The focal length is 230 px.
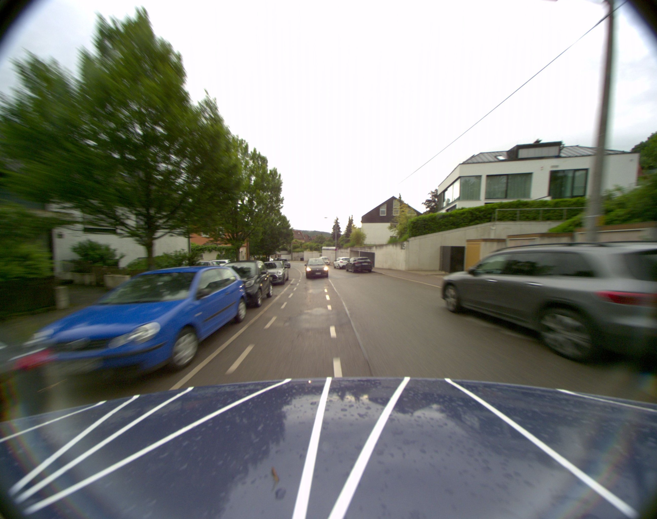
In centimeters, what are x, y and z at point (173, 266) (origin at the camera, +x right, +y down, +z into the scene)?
(-920, 29, 1359)

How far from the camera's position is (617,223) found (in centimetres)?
1223

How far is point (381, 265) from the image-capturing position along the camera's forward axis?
26.0 m

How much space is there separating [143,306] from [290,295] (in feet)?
19.8

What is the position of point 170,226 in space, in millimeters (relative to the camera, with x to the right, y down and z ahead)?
(-5364, -1185, 7784)

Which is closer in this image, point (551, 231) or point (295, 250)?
point (551, 231)

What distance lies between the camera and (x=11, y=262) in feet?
21.4

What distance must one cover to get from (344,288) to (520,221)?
627 inches

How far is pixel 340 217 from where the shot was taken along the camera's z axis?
261 feet

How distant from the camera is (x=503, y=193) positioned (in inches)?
962

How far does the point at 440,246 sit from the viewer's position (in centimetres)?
1962

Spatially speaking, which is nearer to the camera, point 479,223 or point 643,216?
point 643,216

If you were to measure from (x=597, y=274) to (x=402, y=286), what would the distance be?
9.08 metres

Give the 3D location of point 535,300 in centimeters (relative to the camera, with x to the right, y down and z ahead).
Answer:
(330, 62, 370)

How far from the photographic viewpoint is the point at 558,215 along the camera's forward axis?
17.3 m

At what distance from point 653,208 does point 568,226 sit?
12.6ft

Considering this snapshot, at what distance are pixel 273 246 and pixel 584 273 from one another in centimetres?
3447

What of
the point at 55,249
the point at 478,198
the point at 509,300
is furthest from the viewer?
the point at 478,198

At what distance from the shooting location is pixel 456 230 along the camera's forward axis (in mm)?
19201

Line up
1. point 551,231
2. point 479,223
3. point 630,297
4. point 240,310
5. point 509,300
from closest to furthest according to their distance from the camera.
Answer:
point 630,297
point 509,300
point 240,310
point 551,231
point 479,223

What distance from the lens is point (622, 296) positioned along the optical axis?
2781mm

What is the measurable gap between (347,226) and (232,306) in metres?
55.6

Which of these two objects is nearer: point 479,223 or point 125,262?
point 125,262
